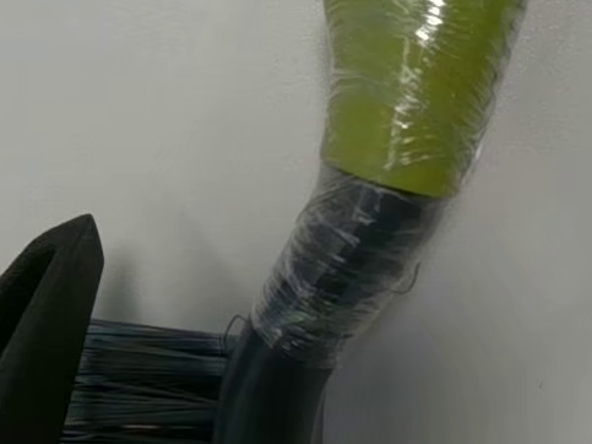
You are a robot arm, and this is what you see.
* **pixel (x=543, y=222) depth estimate:** 139 millimeters.
* **pixel (x=553, y=426) depth estimate:** 148 millimeters.
* **pixel (x=277, y=280) depth estimate:** 120 millimeters.
* **pixel (x=345, y=79) depth estimate:** 113 millimeters.
* **pixel (x=497, y=194) depth estimate:** 139 millimeters.
